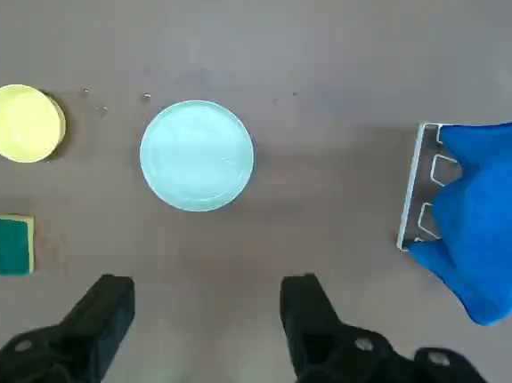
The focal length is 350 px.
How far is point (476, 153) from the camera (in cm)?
45.0
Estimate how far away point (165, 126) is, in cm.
56.2
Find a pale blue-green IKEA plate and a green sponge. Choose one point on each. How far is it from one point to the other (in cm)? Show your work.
Pale blue-green IKEA plate: pixel (196, 147), depth ≈ 57.3 cm
Green sponge: pixel (10, 231), depth ≈ 58.1 cm
Difference across the image ≈ 34.8 cm
Depth difference = 58.1 - 57.3 = 0.8 cm
Total distance = sqrt(difference across the image^2 + depth difference^2) = sqrt(34.8^2 + 0.8^2) = 34.8 cm
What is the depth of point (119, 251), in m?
0.616
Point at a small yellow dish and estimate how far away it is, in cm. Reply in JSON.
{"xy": [24, 124], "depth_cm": 56.0}
